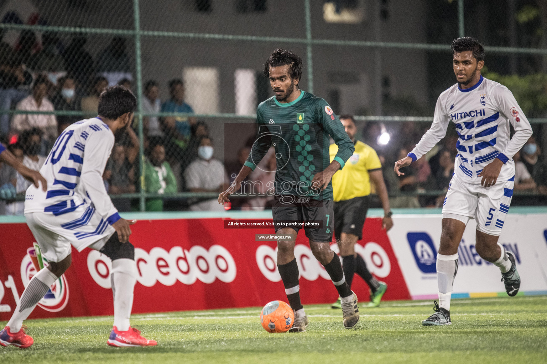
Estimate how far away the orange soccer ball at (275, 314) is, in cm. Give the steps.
Opposite edges: (260, 316), (294, 316)
Physical size ≈ 30.2 cm
Size in pixels = 294 - 260 = 34 px
Focal length ≈ 1360 px
Distance = focal length × physical size / size in pixels = 1360 × 30.2 / 34 = 1208.0 cm
